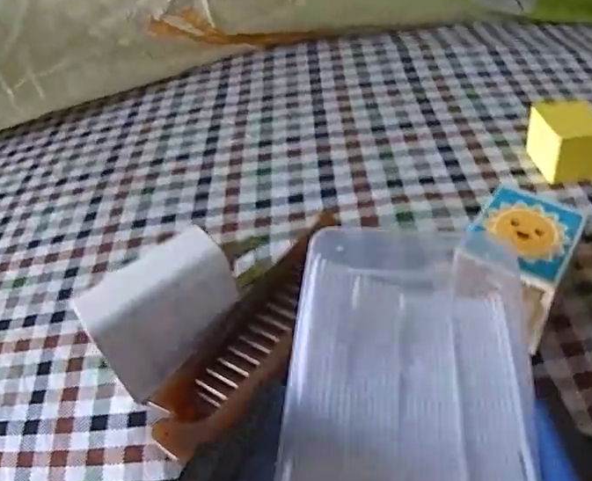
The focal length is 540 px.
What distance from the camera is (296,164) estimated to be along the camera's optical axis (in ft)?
0.807

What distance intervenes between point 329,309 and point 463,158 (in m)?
0.140

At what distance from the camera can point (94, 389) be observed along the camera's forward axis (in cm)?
16.9

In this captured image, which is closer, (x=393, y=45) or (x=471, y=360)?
(x=471, y=360)

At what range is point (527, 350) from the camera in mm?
110

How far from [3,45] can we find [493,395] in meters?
0.325

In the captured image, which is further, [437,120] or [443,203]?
[437,120]

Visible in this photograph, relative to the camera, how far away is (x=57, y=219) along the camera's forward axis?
244 millimetres

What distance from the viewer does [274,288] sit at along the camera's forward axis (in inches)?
6.66

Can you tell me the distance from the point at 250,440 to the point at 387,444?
2.7cm

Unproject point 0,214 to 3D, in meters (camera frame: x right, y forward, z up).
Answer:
(-0.160, 0.258, 0.015)

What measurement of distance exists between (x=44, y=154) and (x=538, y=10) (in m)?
0.344

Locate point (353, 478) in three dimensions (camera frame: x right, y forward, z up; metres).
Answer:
(0.010, 0.095, -0.045)

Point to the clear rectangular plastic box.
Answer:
(406,394)

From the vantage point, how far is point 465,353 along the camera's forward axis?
111 millimetres

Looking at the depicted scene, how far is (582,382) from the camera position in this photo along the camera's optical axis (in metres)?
0.141

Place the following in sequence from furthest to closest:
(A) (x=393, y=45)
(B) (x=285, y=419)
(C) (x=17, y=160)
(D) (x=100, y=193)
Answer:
(A) (x=393, y=45), (C) (x=17, y=160), (D) (x=100, y=193), (B) (x=285, y=419)

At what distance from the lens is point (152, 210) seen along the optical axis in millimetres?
237
